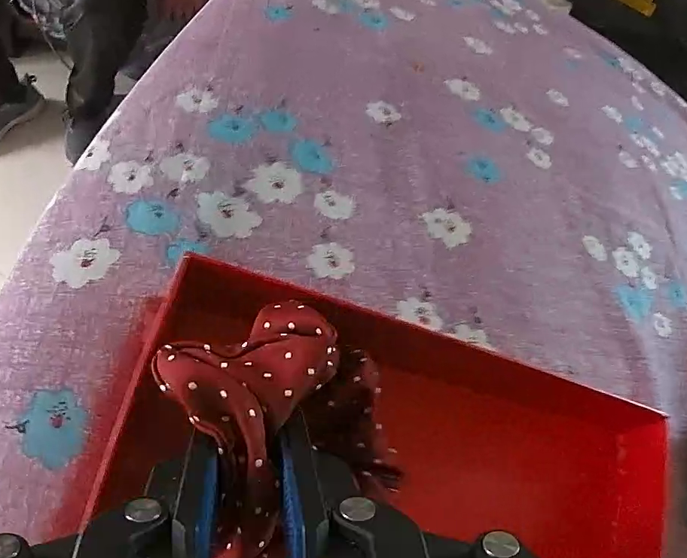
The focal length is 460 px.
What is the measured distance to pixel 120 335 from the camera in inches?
5.85

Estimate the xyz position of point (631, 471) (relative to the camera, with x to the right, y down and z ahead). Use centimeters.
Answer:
(15.3, 9.3, 18.9)

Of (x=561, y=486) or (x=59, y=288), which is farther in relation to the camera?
(x=561, y=486)

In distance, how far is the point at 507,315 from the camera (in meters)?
0.220

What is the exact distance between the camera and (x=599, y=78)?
0.428 m

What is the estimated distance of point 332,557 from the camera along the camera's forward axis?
2.77 inches

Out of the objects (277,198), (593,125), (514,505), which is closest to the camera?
(514,505)

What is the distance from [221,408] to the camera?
10.5 cm

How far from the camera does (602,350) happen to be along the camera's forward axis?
23.4 cm

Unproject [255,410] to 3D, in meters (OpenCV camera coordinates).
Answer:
(-0.021, 0.032, 0.107)

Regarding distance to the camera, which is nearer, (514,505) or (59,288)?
(59,288)

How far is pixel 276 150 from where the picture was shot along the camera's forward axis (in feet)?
0.714

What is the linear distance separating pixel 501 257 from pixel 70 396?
21.0 centimetres

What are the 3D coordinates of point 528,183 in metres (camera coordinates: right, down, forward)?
(0.120, -0.061, 0.276)

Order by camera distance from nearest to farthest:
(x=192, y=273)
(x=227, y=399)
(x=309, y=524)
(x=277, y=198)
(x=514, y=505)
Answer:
(x=309, y=524) < (x=227, y=399) < (x=192, y=273) < (x=514, y=505) < (x=277, y=198)

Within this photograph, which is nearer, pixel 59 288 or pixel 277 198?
pixel 59 288

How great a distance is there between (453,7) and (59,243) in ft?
1.302

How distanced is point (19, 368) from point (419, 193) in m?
0.200

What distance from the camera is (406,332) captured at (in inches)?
6.18

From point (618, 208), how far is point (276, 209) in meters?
0.265

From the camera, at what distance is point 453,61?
321 millimetres

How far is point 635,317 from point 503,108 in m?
0.170

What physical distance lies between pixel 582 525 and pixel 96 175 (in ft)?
0.908
